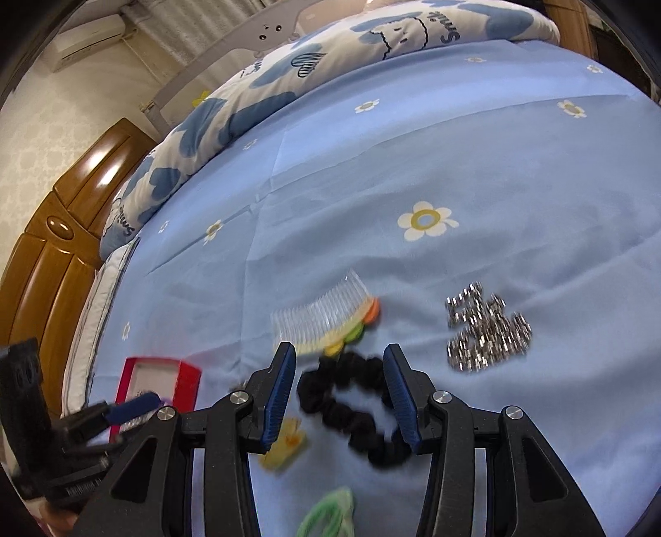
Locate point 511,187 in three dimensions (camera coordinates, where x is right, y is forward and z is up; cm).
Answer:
(15.0, 16.9, 8.2)

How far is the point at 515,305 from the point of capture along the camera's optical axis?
13.1 centimetres

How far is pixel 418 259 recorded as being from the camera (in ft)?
0.597

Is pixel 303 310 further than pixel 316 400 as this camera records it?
Yes

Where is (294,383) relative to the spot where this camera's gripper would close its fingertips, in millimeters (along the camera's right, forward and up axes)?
(-32, 48, -38)

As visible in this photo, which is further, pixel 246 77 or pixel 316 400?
pixel 246 77

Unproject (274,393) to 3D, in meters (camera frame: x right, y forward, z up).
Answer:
(-0.022, 0.083, -0.039)

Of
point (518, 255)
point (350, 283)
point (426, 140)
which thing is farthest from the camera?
point (426, 140)

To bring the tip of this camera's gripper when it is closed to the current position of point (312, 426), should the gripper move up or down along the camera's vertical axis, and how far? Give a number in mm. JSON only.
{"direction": "down", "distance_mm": 61}

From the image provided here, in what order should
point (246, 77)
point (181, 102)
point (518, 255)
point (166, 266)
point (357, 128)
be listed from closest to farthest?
point (518, 255)
point (357, 128)
point (166, 266)
point (246, 77)
point (181, 102)

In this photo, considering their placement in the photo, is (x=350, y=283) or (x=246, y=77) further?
(x=246, y=77)

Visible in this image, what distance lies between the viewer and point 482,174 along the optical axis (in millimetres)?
189

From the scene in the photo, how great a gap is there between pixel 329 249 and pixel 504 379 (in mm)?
175

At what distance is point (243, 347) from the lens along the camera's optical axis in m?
0.218

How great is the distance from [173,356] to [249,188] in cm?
28.4

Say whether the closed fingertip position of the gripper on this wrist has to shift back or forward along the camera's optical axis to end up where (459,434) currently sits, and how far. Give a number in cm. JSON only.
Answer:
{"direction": "back", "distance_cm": 7.2}

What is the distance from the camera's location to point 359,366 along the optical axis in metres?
0.147

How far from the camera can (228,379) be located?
20.9cm

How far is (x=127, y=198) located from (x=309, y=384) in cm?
105.7

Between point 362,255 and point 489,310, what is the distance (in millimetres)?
109

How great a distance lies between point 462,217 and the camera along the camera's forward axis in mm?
180

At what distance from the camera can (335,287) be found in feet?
0.671

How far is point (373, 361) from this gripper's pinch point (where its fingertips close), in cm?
2.7

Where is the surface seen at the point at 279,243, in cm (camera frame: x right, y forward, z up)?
(-6.0, 26.5, 4.3)

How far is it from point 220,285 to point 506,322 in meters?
0.290

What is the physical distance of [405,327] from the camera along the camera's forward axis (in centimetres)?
16.2

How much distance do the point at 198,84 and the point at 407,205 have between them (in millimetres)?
1589
